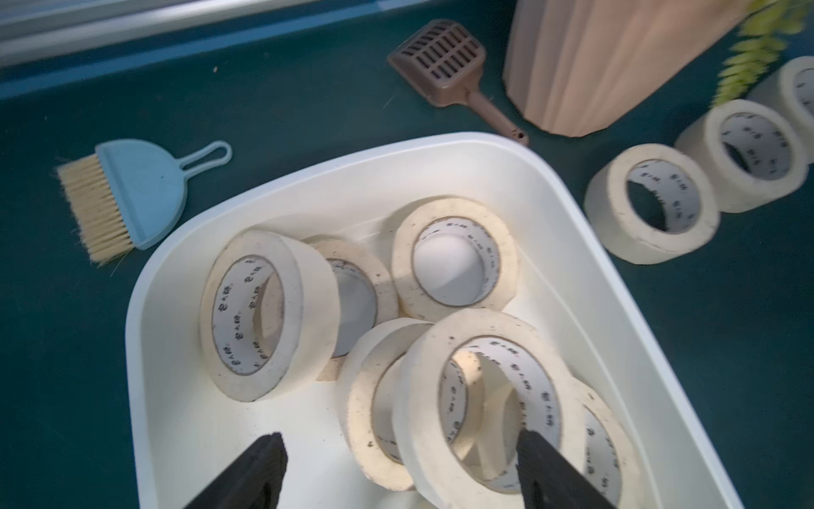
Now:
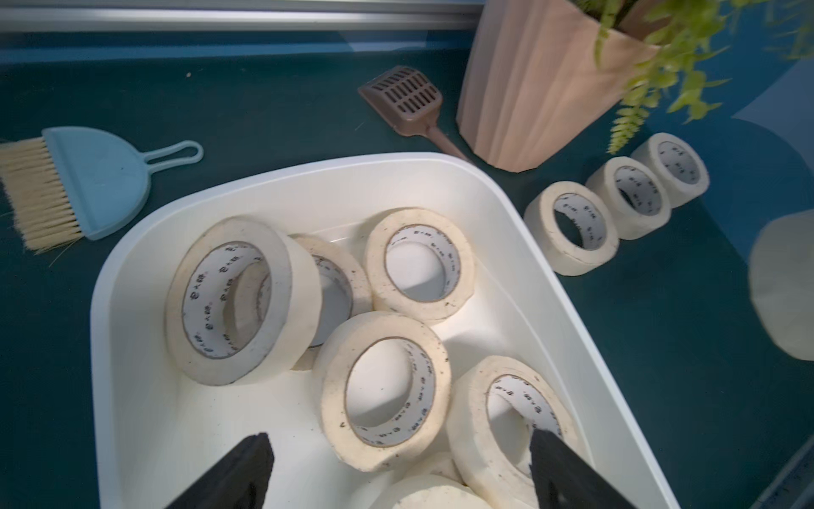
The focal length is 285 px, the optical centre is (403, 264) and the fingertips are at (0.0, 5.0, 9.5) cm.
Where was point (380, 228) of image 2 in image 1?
[408, 224]
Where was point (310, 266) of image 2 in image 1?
[327, 278]
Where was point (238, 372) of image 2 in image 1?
[259, 391]
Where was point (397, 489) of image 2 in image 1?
[425, 504]
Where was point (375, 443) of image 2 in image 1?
[404, 461]
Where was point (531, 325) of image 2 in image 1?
[586, 334]
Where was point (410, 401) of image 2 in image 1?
[440, 414]
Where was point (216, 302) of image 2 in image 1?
[245, 310]
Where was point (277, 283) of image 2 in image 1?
[290, 303]
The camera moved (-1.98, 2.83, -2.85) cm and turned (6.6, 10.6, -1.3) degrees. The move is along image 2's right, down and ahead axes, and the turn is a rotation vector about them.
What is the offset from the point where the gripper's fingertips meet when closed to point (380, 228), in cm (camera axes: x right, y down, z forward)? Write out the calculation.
Match in image 1: (408, 224)
Lens distortion: small
With the camera's turn undone = (408, 224) rotated by (-6.6, -10.6, 1.3) degrees = (356, 256)
Shift in y = 256 - 228 = 28 px
Pixels from centre = 256 - 264 = -8 px
Depth = (focal length · move down - pixels from centre · move ahead) / shift = (285 · 2.83 - (-8) · (-2.85)) / 28 = (806.55 - 22.8) / 28 = 783.75 / 28 = 28.0 cm
Right of the camera ≈ -2.2 cm
Down from the camera ≈ -3.3 cm
From the fingertips = (right, down, depth) - fingertips = (-2.2, -3.3, 28.0) - (0.0, 5.0, 9.5) = (-2.2, -8.3, 18.5) cm
Between the fingers? no
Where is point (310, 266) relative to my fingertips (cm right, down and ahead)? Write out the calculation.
Match in image 1: (327, 278)
Lens distortion: small
With the camera's turn undone = (327, 278) rotated by (-6.6, -10.6, 1.3) degrees = (265, 311)
Shift in x = 265 - 310 = -45 px
Pixels from centre = 265 - 403 = -138 px
Depth = (focal length · move right - pixels from centre · move ahead) / shift = (285 · (-1.98) - (-138) · (-2.85)) / (-45) = (-564.3 - 393.3) / (-45) = -957.6 / (-45) = 21.3 cm
Right of the camera = (x - centre x) · depth / focal length = (310 - 403) · 21.3 / 285 = -7.0 cm
Down from the camera = (y - centre y) · depth / focal length = (266 - 264) · 21.3 / 285 = 0.1 cm
From the fingertips = (right, down, depth) - fingertips = (-7.0, 0.1, 21.3) - (0.0, 5.0, 9.5) = (-7.0, -4.9, 11.8) cm
Between the fingers? no
